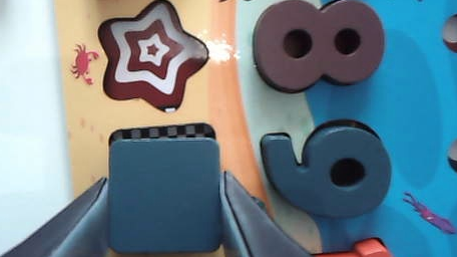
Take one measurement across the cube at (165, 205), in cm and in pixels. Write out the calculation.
True span: about 2.9 cm
Endpoints: (165, 137), (165, 252)
Apparent span = 252 - 137 = 115 px
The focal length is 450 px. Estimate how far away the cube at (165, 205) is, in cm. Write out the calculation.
Distance from the camera = focal length * true span / apparent span = 450 * 2.9 / 115 = 11.3 cm
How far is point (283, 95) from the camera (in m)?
0.14
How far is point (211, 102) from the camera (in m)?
0.14
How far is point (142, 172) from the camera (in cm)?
11.7
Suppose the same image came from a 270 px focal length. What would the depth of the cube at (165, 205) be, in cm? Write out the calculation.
Distance from the camera = focal length * true span / apparent span = 270 * 2.9 / 115 = 6.8 cm
